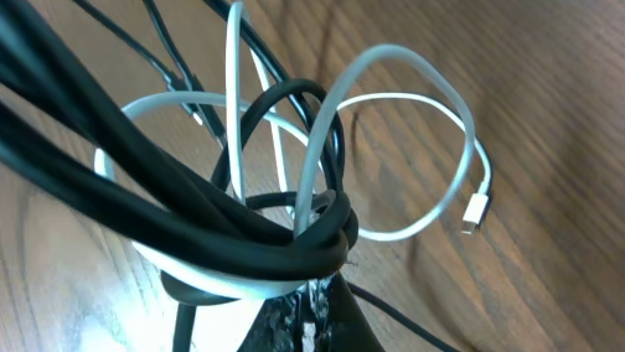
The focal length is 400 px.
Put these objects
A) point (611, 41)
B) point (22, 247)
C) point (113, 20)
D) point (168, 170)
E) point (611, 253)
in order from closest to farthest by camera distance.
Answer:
point (168, 170) → point (611, 253) → point (611, 41) → point (22, 247) → point (113, 20)

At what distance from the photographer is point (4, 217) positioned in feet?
1.04

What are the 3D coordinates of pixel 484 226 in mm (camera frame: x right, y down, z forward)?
(98, 29, 234)

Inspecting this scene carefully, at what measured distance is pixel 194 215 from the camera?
0.07 metres

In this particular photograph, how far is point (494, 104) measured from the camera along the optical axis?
24.7cm

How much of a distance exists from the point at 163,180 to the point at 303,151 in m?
0.20

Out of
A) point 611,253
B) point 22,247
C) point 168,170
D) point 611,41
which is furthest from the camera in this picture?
point 22,247

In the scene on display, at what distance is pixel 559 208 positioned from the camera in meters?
0.23

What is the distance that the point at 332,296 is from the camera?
79 millimetres

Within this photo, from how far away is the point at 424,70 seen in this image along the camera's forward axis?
10.07 inches

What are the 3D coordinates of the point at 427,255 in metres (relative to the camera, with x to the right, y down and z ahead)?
(0.067, 0.046, 0.238)

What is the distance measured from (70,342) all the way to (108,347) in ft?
0.11

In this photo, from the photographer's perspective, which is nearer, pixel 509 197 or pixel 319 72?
pixel 509 197

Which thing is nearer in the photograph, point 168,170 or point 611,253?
point 168,170

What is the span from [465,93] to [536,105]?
0.04 meters

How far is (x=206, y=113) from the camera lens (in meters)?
0.29

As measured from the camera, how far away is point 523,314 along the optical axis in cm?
22.0

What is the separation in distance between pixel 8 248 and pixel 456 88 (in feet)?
1.16

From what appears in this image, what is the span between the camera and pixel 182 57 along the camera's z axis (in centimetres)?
30.8

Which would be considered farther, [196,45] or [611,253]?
[196,45]

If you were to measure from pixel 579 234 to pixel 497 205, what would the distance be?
0.142ft

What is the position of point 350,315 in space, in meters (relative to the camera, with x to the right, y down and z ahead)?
(0.007, 0.024, 0.071)

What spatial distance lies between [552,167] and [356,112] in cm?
11.9
